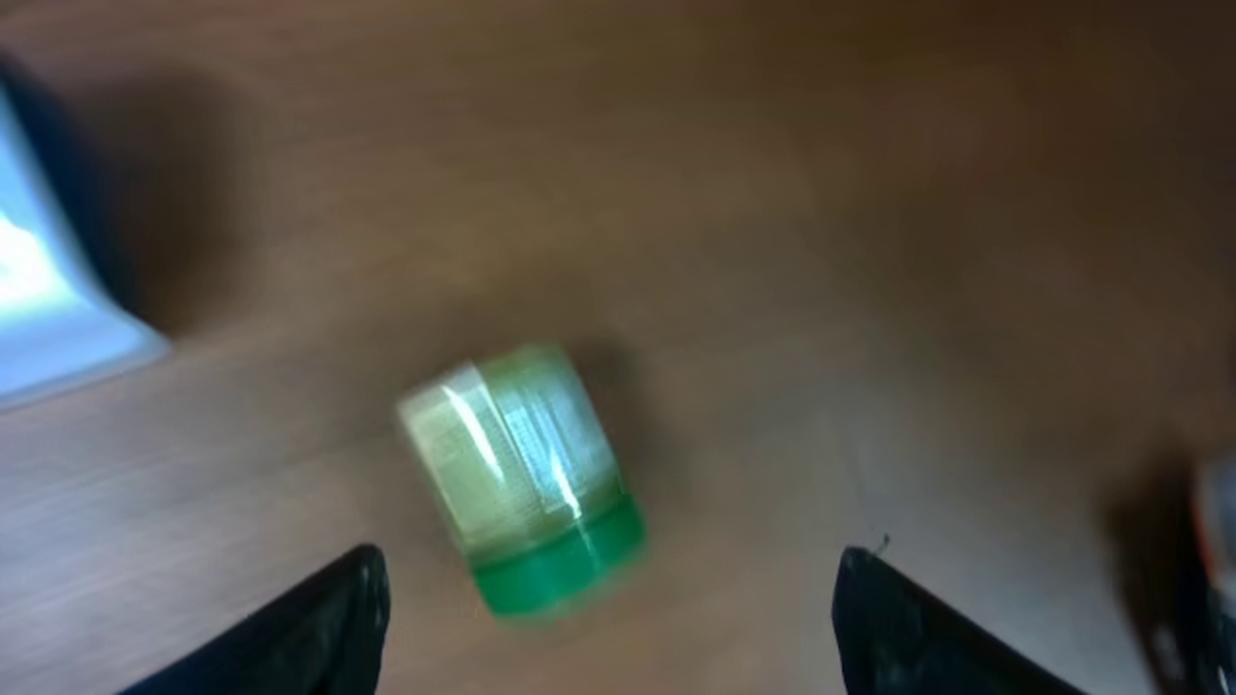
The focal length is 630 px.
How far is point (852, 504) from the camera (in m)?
0.293
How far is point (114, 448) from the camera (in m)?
0.247
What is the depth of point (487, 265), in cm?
28.3
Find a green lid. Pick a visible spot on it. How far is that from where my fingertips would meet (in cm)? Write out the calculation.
Where the fingertips would meet: at (610, 576), depth ≈ 9.5 cm
Green lid: at (543, 576), depth ≈ 20.9 cm
Ahead = object depth − fingertip depth = 20.9 − 9.5 = 11.4 cm
Right of the fingertips ≈ -2.3 cm
Down from the fingertips ≈ 4.2 cm
Distance = √(ahead² + right² + down²) = √(11.4² + (-2.3)² + 4.2²) = 12.4 cm
